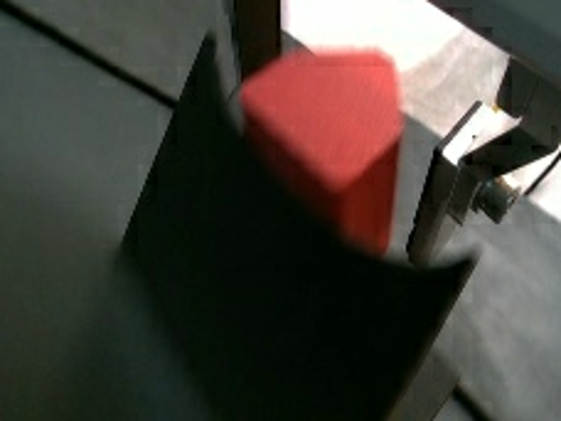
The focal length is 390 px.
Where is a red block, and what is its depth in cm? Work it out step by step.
Location: (330, 124)
Edge pixels: (321, 52), (321, 215)
Size in the image = 215 - 52 = 163 px
Real size: about 5.4 cm
Depth = focal length * real size / size in the image = 390 * 5.4 / 163 = 12.9 cm
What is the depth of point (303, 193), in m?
0.12
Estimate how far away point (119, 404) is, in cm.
10.1
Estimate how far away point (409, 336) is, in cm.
9.7
